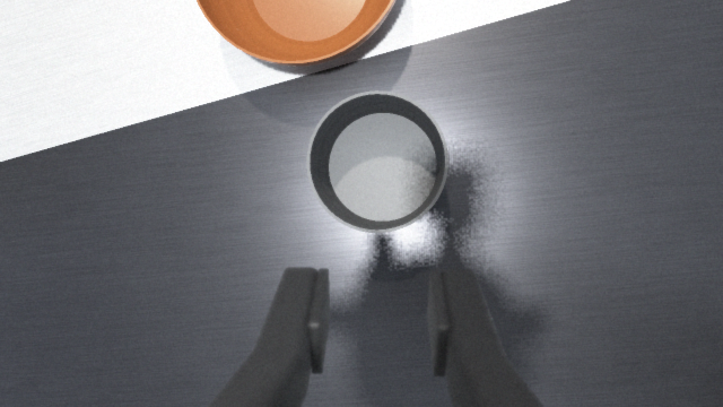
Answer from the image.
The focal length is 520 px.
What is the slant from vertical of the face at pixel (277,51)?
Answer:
~39°
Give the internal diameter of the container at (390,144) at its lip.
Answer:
~8.7 centimeters
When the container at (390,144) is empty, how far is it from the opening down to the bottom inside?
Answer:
~5.6 centimeters
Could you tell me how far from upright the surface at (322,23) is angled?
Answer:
~90°
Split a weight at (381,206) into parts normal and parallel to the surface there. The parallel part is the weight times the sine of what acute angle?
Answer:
~0°
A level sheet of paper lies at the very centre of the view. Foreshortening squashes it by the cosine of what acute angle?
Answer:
~6°
